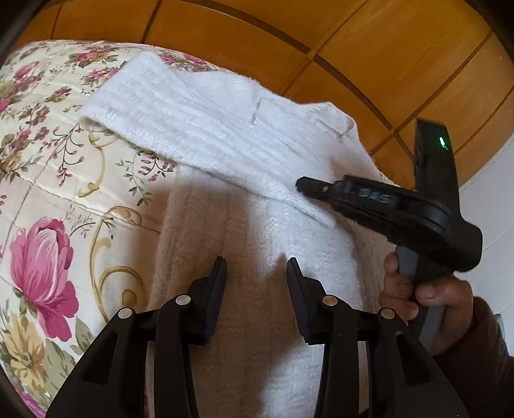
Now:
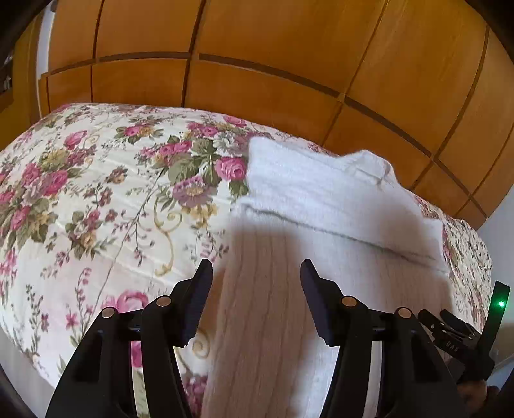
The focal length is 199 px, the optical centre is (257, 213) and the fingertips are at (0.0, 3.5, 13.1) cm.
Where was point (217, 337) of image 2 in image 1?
[156, 284]
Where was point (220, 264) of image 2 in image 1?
[162, 184]
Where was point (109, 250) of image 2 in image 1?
[30, 171]
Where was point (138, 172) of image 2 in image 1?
[82, 91]
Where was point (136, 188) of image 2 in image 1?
[75, 105]
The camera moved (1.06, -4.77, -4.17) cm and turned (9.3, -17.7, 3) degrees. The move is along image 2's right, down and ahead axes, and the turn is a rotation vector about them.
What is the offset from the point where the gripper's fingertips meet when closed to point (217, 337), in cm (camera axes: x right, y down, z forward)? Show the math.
In image 1: (156, 284)
Lens distortion: too large to triangulate
Estimated depth ≈ 14.4 cm
Right of the camera ≈ -3.4 cm
Down from the camera ≈ 10.6 cm
From the fingertips = (right, down, depth) − fingertips = (-3.4, 10.6, 14.4) − (0.0, 3.5, 13.1) = (-3.4, 7.1, 1.3) cm
Would the fingertips close on that exact spot? no
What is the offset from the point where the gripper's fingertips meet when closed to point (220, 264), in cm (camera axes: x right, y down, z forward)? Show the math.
In image 1: (162, 184)
Lens distortion: too large to triangulate
Estimated depth ≈ 19.7 cm
Right of the camera ≈ -3.8 cm
Down from the camera ≈ 5.3 cm
From the fingertips = (right, down, depth) − fingertips = (-3.8, 5.3, 19.7) − (0.0, 3.5, 13.1) = (-3.8, 1.8, 6.6) cm
Would the fingertips close on that exact spot? no
